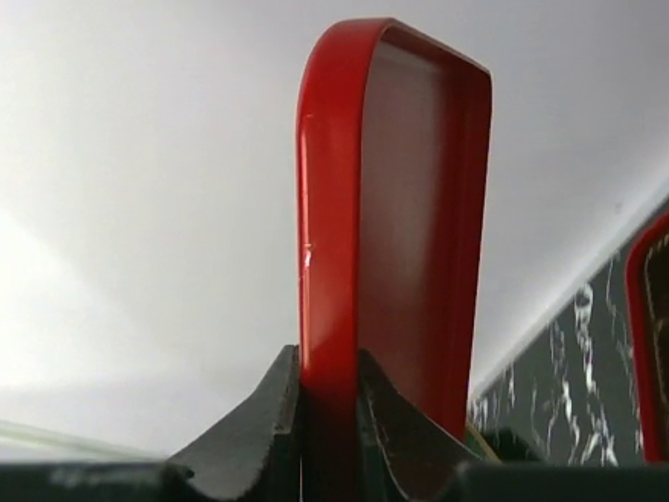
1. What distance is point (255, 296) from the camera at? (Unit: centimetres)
About 61.4 cm
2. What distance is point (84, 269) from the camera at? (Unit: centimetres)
About 61.7 cm
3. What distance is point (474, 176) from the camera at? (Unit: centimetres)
About 21.1 cm
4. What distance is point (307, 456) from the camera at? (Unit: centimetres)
About 11.3 cm
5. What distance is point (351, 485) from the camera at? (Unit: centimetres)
About 11.1 cm
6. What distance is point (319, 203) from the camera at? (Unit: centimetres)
About 10.7 cm
